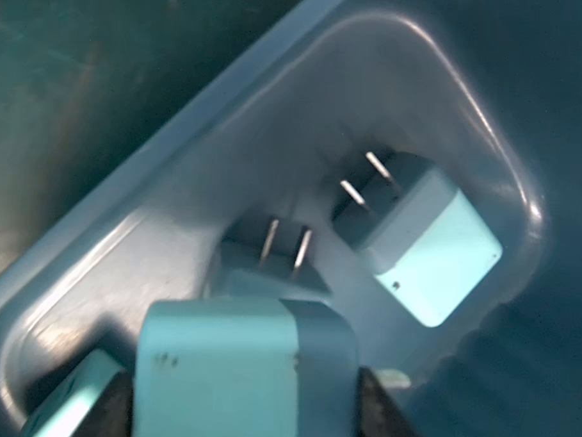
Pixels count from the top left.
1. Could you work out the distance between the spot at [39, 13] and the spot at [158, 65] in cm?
4.4
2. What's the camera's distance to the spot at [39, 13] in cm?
13.4
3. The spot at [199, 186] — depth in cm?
16.3
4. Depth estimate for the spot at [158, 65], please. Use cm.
15.0
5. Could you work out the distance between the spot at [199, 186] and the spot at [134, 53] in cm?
5.2
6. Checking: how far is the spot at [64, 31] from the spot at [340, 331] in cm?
13.1
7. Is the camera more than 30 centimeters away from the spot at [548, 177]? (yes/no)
no
